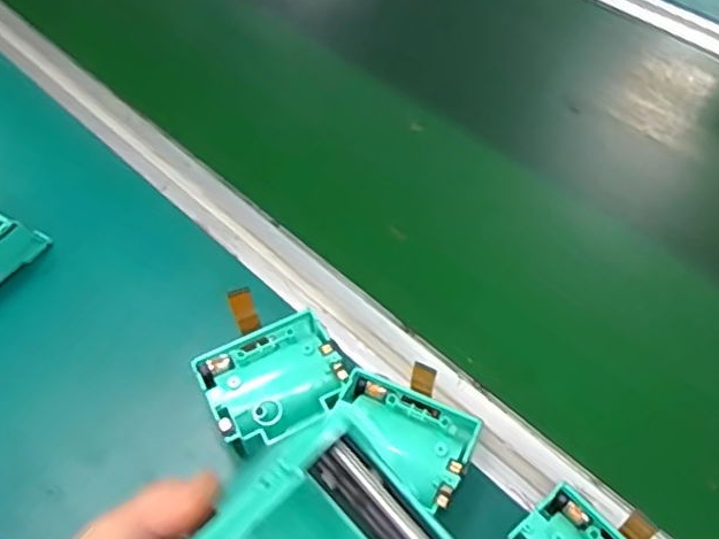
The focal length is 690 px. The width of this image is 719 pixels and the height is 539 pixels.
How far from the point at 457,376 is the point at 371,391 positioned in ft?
0.217

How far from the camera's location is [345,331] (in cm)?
43.8

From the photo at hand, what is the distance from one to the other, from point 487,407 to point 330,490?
22.8cm

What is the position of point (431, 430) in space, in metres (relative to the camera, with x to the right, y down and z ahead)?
(0.038, 0.083, 0.356)

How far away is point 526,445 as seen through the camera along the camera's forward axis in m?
0.391

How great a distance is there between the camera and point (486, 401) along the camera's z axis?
0.404 m

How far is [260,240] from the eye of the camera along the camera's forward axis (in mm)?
493

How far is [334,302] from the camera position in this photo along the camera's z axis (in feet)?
1.496

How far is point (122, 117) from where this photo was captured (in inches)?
21.45

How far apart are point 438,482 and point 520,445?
0.076 metres

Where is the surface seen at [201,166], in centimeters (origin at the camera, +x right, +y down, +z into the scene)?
(-12.2, -8.0, 53.5)

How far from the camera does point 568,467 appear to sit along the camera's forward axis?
385mm

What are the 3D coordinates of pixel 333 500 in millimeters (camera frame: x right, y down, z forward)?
(-7, 64, 190)

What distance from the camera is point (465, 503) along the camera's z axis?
0.368 metres

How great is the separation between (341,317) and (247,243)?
3.72 inches

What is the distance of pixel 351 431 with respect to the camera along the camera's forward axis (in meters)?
0.181

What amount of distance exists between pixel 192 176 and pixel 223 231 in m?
0.060
